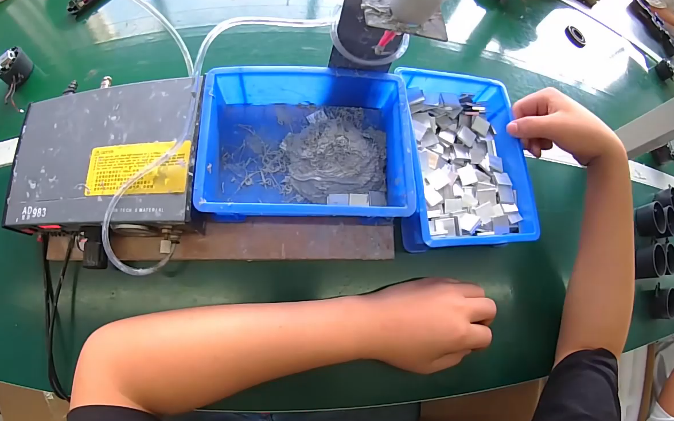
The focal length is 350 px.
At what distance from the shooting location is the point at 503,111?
38.5 cm

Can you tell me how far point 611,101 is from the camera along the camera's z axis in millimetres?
509

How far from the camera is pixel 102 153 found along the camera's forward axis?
27.8 centimetres

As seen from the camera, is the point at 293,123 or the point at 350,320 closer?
the point at 350,320

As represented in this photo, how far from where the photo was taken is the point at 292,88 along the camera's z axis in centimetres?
34.8

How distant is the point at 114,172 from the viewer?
0.277 metres

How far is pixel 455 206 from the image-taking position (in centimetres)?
37.0

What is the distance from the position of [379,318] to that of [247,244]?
0.486 ft

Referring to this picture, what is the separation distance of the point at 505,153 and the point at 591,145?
0.108m

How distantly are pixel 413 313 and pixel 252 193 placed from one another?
195 millimetres

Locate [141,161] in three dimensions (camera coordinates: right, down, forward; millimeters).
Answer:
(-175, -50, 283)

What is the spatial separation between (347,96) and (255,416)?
1.567 feet

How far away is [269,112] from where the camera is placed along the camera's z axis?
37.3cm

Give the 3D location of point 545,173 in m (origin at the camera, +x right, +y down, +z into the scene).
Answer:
(0.297, -0.062, 0.440)

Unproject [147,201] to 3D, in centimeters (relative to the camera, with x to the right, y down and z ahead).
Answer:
(-16.3, -1.2, 27.5)

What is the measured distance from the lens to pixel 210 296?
1.089 ft

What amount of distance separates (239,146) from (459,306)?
0.275 m

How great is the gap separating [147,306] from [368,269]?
0.234 meters

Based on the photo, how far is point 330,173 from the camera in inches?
13.63
